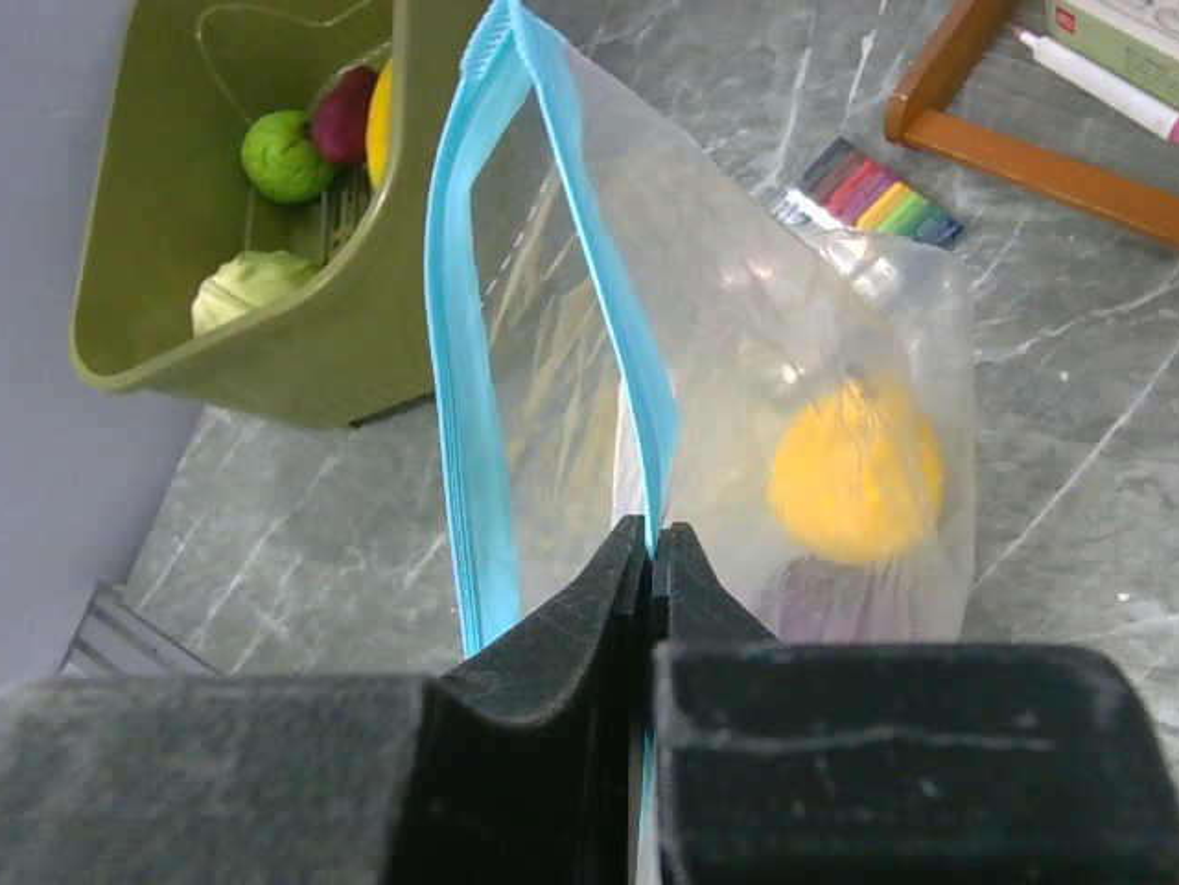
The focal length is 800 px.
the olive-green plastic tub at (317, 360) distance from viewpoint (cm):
46.1
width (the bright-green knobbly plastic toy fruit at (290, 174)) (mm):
56
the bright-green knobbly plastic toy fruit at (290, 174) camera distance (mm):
625
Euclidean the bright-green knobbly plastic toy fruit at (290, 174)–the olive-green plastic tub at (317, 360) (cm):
25.1
